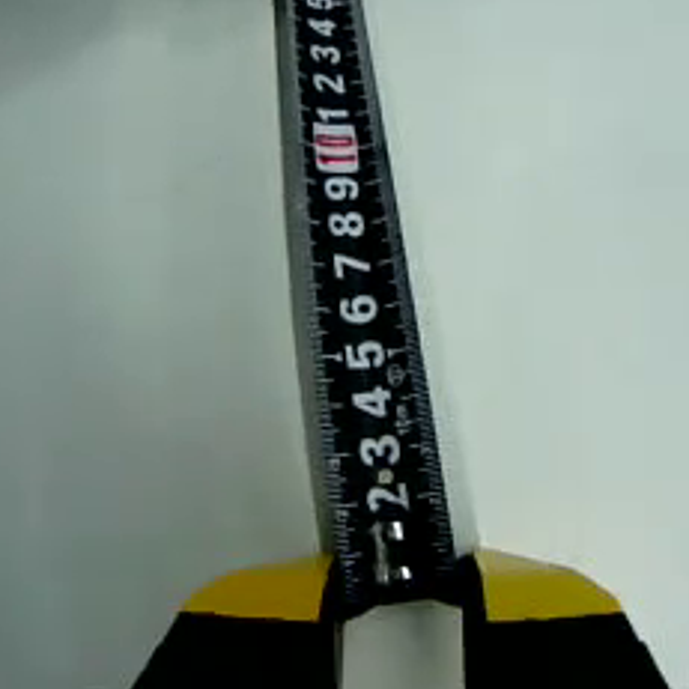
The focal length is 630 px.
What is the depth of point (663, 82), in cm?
16.6
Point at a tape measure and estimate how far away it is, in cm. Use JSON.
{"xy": [368, 392], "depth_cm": 12.3}
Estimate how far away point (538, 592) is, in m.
0.087
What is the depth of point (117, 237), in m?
0.151
